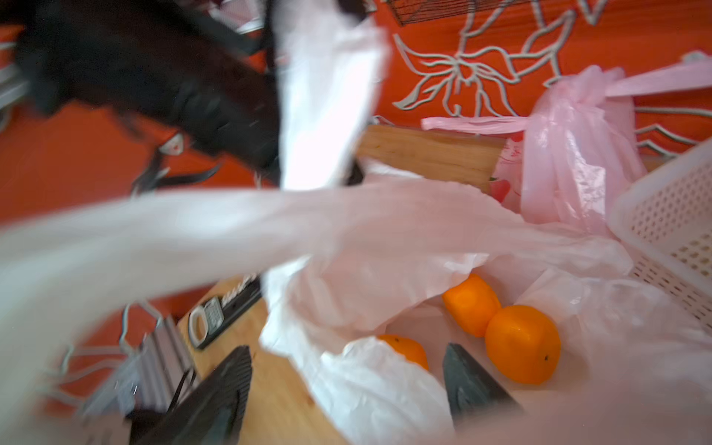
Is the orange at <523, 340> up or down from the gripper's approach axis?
Down
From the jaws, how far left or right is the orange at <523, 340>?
Right by 0.173m
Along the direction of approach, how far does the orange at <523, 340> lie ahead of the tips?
Approx. 0.111m
